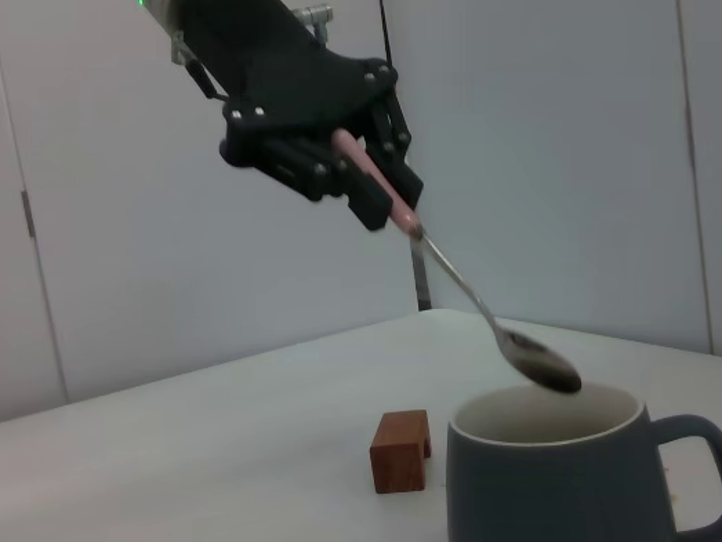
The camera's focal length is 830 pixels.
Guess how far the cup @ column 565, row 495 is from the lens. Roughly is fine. 31 cm
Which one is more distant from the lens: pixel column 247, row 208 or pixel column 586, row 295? Pixel column 247, row 208
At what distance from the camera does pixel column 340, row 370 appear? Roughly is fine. 82 cm
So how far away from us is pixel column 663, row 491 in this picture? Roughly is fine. 33 cm
